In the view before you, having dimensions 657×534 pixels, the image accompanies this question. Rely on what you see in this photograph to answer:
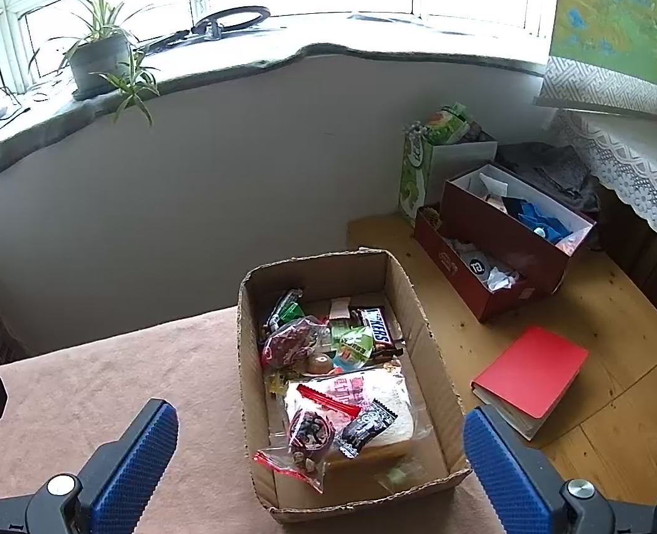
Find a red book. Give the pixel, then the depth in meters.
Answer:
[532, 377], 0.593 meters

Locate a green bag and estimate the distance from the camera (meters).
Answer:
(447, 125), 0.792 meters

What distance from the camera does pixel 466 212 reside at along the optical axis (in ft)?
2.532

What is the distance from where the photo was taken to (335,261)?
0.428 m

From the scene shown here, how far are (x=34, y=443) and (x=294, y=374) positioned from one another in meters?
0.316

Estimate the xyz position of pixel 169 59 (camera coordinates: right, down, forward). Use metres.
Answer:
(-0.388, -0.525, 0.810)

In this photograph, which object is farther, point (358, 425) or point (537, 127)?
point (537, 127)

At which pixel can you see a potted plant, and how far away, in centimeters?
(99, 57), 57.8 centimeters

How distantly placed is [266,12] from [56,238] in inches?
36.04

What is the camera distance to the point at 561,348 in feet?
2.069

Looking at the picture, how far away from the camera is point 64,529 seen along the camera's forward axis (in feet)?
0.154

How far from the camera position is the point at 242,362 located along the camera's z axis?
0.329 metres

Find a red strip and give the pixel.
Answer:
(333,406)

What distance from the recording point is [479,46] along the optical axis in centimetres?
86.6

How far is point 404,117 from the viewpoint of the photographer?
0.847 meters

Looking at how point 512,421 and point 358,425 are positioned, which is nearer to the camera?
point 358,425

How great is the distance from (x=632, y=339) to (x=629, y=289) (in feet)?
0.609

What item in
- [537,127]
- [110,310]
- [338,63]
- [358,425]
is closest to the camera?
[358,425]

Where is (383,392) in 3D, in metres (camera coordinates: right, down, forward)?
(0.048, 0.108, 0.321)

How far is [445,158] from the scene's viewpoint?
82.1cm

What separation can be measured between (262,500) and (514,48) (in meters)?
1.238

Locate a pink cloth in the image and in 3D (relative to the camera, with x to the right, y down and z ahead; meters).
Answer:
(195, 369), at (-0.143, 0.109, 0.390)

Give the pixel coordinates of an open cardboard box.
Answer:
(441, 380)
